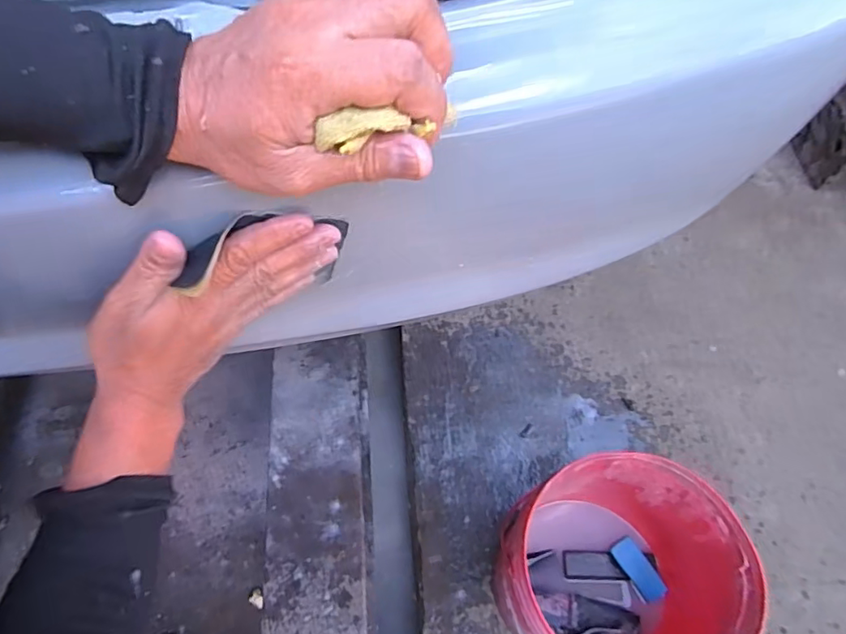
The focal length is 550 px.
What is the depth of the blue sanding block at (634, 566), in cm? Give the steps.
Opposite edges: (618, 541), (660, 602)
Real span ≈ 12.7 cm
Span in pixels = √((660 - 618)² + (602 - 541)²) = 74 px
Depth = focal length × real span / span in pixels = 550 × 12.7 / 74 = 94.4 cm
